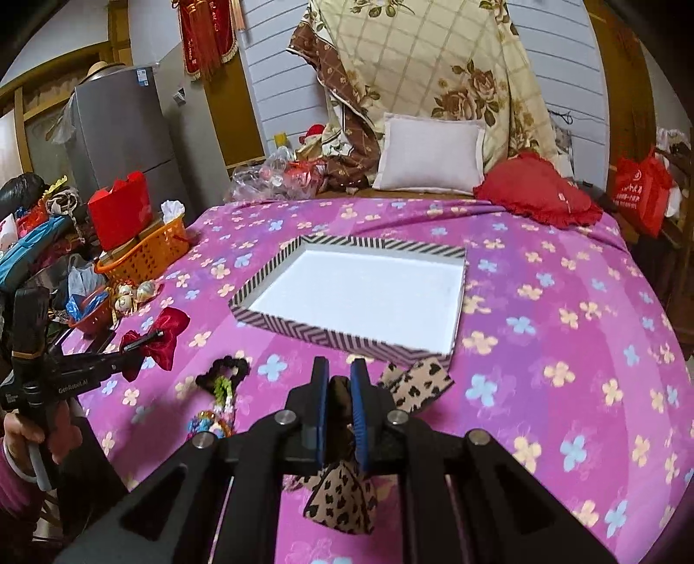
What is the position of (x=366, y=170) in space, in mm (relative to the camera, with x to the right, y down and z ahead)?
(120, -482, 926)

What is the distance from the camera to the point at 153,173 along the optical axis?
1.141 m

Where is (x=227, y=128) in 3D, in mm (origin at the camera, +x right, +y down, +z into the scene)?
(-640, -1000, 1253)

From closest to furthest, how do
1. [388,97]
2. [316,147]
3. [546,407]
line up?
1. [546,407]
2. [388,97]
3. [316,147]

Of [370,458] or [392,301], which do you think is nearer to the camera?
[370,458]

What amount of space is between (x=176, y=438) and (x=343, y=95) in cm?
111.4

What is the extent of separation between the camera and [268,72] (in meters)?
0.981

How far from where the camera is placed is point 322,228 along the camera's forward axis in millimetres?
637

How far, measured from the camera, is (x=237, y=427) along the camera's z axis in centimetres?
26.1

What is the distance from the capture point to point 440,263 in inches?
16.83

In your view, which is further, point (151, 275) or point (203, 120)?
point (203, 120)

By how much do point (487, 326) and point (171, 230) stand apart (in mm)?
793

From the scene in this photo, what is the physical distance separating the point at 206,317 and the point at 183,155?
69.54 inches

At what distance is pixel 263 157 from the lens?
130.8cm

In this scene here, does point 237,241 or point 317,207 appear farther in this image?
point 317,207

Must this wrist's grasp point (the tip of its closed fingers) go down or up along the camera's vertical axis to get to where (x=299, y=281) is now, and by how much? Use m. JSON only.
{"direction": "up", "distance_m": 0.063}

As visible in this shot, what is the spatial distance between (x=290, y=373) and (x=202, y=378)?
4.62 inches

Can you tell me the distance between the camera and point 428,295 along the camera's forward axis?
1.231ft

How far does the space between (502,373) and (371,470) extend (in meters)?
0.261

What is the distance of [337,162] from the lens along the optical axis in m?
0.955

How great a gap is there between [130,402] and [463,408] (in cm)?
46.2

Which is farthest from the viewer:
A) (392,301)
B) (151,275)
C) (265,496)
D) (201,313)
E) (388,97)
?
(388,97)

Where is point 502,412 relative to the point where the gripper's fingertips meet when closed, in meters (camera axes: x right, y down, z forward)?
(0.171, 0.082, 0.084)

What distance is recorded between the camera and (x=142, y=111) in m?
0.941

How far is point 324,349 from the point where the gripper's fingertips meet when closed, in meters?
0.208

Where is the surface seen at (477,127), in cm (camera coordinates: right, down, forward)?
(55.9, -66.3, 77.4)

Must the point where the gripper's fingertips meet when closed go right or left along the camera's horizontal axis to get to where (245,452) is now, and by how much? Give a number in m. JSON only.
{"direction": "left", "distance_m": 0.025}
